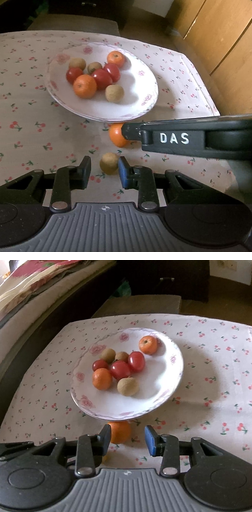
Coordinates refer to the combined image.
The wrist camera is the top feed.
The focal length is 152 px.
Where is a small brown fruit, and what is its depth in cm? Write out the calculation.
Position in the image: (109, 164)
Endpoints: (108, 174), (109, 152)
Size in the image = sqrt((109 - 108)^2 + (174 - 152)^2) = 22 px
Physical size ≈ 2.3 cm
Depth = focal length * physical size / size in the image = 152 * 2.3 / 22 = 15.9 cm
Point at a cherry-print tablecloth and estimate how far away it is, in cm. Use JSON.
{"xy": [5, 120], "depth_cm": 18.5}
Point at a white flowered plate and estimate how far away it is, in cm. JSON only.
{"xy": [146, 102], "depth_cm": 22.7}
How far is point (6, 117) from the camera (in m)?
0.188
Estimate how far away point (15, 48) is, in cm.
26.8
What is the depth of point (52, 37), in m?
0.310
